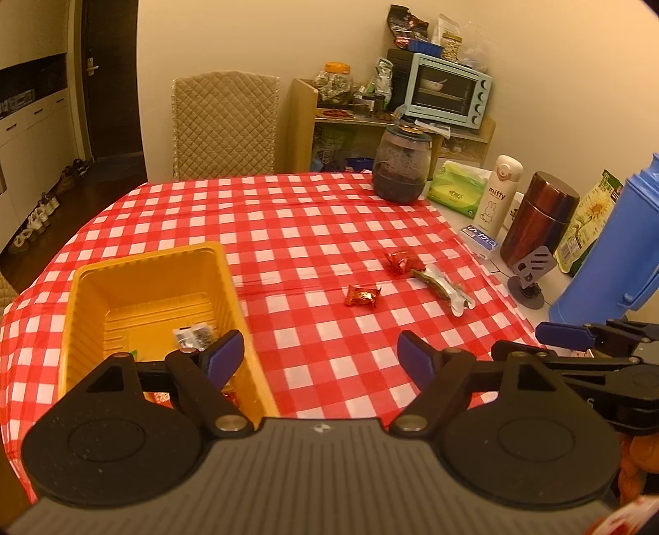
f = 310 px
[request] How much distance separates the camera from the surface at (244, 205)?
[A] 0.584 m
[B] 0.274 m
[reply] [A] 0.584 m
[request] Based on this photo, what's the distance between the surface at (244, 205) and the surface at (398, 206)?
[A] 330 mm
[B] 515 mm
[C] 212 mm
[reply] [A] 330 mm
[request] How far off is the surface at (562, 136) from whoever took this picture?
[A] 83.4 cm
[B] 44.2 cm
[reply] [A] 83.4 cm
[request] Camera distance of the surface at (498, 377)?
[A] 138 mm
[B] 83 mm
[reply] [B] 83 mm
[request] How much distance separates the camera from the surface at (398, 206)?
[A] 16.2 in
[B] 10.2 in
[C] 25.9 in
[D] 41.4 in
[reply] [C] 25.9 in
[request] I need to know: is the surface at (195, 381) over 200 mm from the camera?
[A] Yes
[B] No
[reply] [B] No
